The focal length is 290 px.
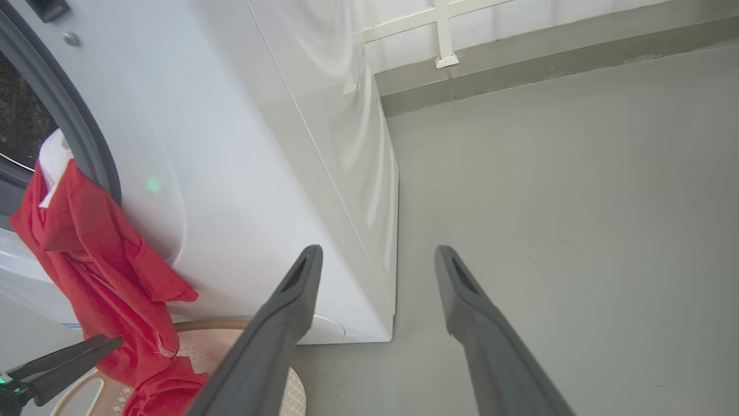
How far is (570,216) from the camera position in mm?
514

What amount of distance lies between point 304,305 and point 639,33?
3.979 ft

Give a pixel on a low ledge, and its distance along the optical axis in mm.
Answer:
(519, 64), 845 mm

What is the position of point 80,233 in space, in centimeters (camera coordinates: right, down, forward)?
(-25.9, 0.1, 24.9)

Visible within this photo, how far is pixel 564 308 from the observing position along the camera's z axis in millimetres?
411

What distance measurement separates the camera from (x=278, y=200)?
229mm

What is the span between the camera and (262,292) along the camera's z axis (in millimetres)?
339

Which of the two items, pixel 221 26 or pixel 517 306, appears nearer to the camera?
pixel 221 26

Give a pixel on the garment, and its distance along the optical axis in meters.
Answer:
(99, 260), 0.263 meters

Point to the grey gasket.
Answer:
[86, 144]

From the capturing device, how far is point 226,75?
0.161 meters

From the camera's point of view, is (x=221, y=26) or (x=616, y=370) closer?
(x=221, y=26)

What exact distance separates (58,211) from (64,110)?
0.104 m

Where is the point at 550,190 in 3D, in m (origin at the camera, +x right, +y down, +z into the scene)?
(0.375, -0.084, 0.569)

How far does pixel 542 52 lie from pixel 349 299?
982 millimetres

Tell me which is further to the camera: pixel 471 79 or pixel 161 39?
pixel 471 79

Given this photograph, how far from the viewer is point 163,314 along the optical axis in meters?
0.322

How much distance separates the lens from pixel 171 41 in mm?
149

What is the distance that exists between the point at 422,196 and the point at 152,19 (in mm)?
581

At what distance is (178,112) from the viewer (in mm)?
180
